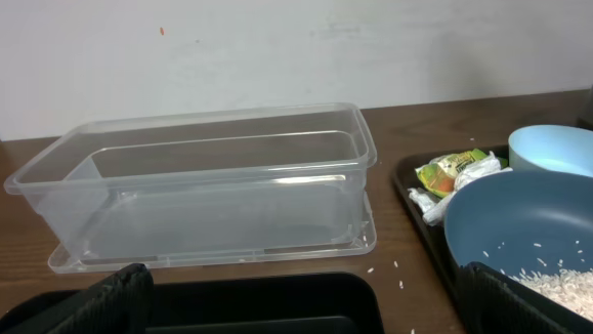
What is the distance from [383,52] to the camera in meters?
0.56

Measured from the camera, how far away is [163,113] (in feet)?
1.99

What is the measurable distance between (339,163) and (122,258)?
9.40 inches

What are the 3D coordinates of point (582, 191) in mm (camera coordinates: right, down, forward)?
(266, 22, 301)

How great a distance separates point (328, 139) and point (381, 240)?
124mm

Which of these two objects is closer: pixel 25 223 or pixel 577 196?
pixel 577 196

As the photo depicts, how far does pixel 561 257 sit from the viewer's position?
283mm

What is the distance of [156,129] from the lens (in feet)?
1.25

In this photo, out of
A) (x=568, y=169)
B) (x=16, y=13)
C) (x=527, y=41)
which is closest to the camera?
(x=568, y=169)

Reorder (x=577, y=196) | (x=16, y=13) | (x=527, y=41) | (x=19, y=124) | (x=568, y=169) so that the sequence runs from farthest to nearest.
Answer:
(x=19, y=124), (x=527, y=41), (x=16, y=13), (x=568, y=169), (x=577, y=196)

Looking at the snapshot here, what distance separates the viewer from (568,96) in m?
0.59

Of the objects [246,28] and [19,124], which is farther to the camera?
[19,124]

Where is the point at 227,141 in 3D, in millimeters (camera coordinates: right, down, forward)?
(-79, -29, 387)

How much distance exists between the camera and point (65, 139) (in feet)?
1.17

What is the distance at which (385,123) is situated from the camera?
1.821 feet

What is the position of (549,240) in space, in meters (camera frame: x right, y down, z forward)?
(0.233, 0.067, 0.299)

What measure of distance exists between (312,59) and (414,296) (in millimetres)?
418

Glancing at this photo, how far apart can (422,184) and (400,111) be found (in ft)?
0.81

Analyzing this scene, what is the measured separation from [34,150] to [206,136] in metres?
0.41

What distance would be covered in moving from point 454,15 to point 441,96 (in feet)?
0.46

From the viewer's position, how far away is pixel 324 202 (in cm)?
29.5

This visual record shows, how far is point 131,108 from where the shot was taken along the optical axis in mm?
598

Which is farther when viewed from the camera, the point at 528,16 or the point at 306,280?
the point at 528,16
